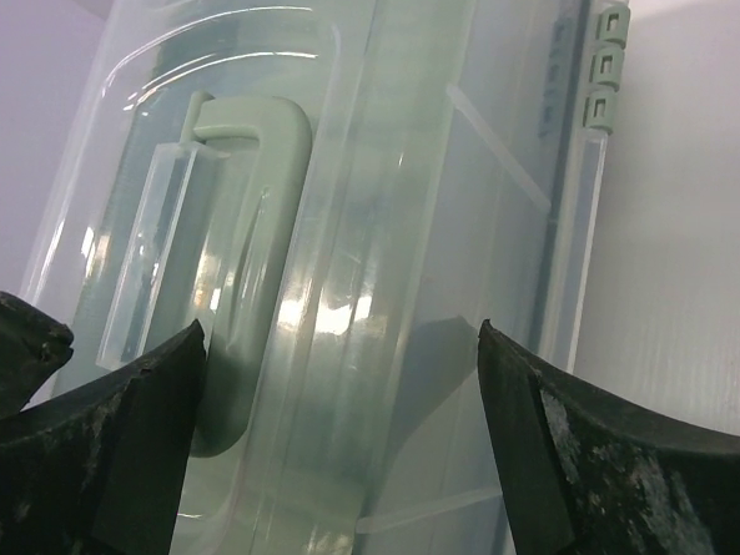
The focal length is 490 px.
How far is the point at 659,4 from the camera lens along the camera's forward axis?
265 millimetres

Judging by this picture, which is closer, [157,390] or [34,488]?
[34,488]

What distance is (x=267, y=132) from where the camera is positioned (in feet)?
0.522

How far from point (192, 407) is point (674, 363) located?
210 millimetres

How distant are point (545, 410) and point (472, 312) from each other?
54 mm

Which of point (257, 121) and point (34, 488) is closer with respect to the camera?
point (34, 488)

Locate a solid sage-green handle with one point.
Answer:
(261, 226)

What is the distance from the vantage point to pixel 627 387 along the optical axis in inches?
9.31

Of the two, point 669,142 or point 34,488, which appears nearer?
point 34,488

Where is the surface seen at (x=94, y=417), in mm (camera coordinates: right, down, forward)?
(-49, 25, 85)

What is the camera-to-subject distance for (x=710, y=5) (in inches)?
9.72

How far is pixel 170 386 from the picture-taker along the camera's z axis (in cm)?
11.6

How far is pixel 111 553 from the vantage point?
0.089 meters

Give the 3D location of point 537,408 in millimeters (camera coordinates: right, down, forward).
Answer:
(34, 26, 99)

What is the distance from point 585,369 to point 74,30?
2.659ft

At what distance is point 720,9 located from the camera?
244 millimetres

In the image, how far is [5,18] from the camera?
641 millimetres

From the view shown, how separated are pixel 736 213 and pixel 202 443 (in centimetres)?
24.1
